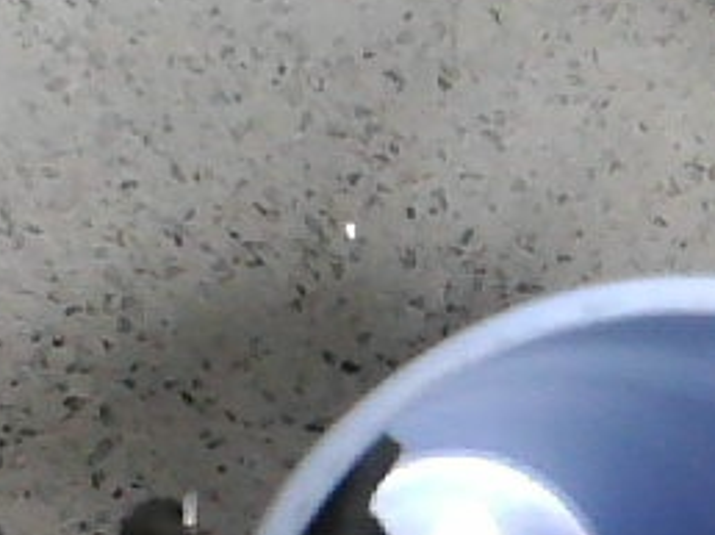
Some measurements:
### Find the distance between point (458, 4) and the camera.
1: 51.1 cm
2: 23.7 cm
2: 23.7 cm

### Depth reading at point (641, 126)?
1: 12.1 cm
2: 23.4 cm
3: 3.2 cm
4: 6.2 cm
2: 23.4 cm

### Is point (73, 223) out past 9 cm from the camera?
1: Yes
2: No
1: Yes

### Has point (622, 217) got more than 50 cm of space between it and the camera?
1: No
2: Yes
1: No

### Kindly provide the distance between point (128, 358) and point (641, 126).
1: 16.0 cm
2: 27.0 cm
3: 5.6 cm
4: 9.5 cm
4: 9.5 cm

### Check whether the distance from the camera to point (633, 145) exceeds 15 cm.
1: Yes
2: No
1: Yes

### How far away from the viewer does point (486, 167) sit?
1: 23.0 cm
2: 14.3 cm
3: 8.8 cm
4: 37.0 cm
1: 23.0 cm

